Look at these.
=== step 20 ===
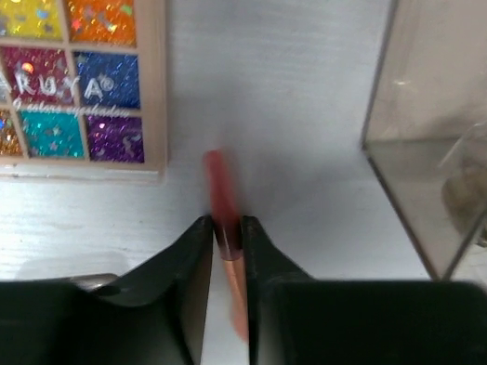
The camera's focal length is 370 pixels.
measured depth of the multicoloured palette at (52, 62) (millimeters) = 100
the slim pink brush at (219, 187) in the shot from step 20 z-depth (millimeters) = 135
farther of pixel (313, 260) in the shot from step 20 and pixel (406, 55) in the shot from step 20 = pixel (313, 260) in the shot from step 20
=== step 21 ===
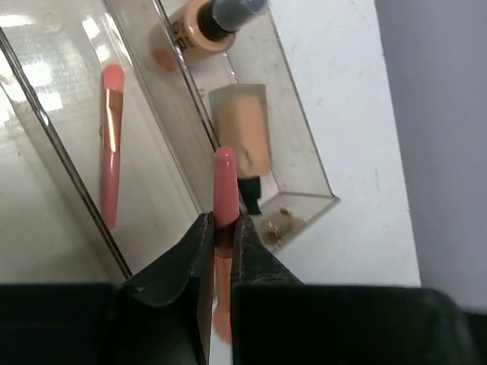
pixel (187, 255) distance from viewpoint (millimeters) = 98
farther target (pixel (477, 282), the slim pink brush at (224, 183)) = pixel (477, 282)
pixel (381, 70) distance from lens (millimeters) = 419
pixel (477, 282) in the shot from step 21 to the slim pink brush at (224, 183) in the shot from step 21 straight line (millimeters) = 495
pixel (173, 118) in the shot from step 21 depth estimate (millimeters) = 258
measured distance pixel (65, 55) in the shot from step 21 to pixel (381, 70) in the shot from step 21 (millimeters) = 336
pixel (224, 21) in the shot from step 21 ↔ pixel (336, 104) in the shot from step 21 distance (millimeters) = 200
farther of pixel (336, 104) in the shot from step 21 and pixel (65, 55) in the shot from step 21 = pixel (336, 104) in the shot from step 21
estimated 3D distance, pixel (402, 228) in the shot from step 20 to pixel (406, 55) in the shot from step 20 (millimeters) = 78
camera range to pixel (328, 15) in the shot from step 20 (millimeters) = 101
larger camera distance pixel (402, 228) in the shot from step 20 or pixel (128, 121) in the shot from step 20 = pixel (402, 228) in the shot from step 20
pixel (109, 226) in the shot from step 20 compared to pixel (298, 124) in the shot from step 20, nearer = pixel (298, 124) in the shot from step 20
